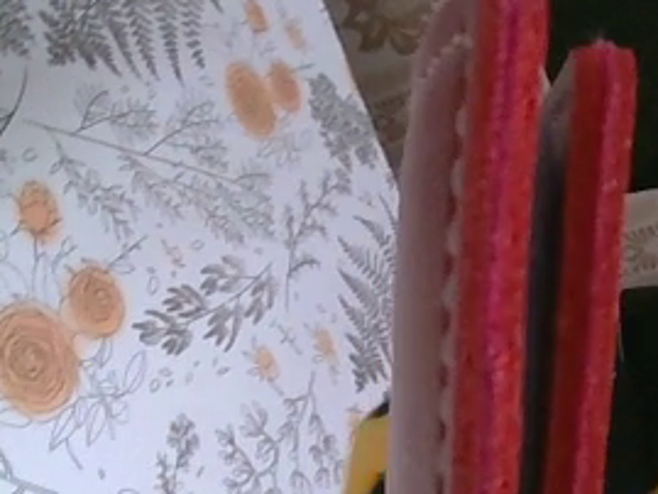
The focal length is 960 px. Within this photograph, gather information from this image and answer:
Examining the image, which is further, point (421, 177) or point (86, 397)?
point (86, 397)

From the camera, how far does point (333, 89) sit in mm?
595

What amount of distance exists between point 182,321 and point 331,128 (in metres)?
0.208

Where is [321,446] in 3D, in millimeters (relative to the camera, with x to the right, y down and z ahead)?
(-4, 99, 468)

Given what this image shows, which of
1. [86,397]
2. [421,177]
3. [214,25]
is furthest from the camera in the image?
[214,25]

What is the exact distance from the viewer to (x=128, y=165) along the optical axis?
1.335ft

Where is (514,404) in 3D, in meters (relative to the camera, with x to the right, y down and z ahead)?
(0.011, 0.009, 0.056)

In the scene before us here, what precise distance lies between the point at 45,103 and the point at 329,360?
19.6cm

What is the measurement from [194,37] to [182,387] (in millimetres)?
178

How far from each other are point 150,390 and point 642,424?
239mm

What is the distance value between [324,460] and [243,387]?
68 mm

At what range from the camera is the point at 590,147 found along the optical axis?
60mm

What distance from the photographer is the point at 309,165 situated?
54.3cm

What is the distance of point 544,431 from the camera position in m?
0.061

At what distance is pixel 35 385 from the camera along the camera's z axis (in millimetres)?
329

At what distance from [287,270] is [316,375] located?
55 millimetres

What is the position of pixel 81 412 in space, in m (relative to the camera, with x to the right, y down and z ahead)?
(-0.087, 0.059, 0.343)

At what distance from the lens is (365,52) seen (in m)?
0.672

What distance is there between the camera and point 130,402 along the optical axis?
14.37 inches

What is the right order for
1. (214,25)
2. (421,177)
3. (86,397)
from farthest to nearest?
(214,25), (86,397), (421,177)

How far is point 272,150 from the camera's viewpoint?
512mm

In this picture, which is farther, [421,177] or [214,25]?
[214,25]
